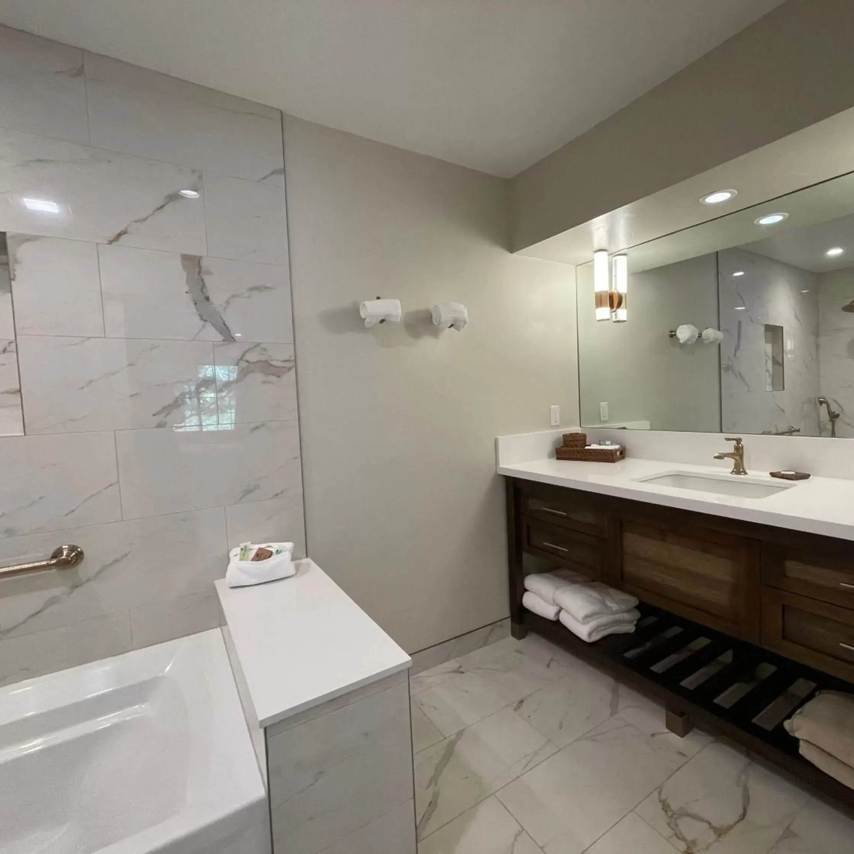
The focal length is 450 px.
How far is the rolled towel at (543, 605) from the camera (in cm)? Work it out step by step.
Endpoints: (522, 597), (559, 616)
Actual size ≈ 20.3 cm
Size in the image = √((559 − 522)² + (616 − 597)²) = 42 px
Distance = focal length × actual size ÷ size in the image = 450 × 20.3 ÷ 42 = 217.5 cm
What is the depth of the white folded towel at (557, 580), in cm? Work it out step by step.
Endpoints: (525, 589), (589, 578)
Actual size ≈ 32.2 cm
Size in the image = √((589 − 525)² + (589 − 578)²) = 65 px
Distance = focal length × actual size ÷ size in the image = 450 × 32.2 ÷ 65 = 222.9 cm
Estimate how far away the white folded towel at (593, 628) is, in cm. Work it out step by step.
Endpoints: (558, 619), (637, 619)
Actual size ≈ 34.9 cm
Size in the image = 637 − 558 = 79 px
Distance = focal length × actual size ÷ size in the image = 450 × 34.9 ÷ 79 = 198.8 cm
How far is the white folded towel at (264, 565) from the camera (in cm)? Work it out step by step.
Endpoints: (225, 573), (295, 567)
Actual size ≈ 24.1 cm
Size in the image = √((295 − 225)² + (573 − 567)²) = 70 px
Distance = focal length × actual size ÷ size in the image = 450 × 24.1 ÷ 70 = 154.9 cm
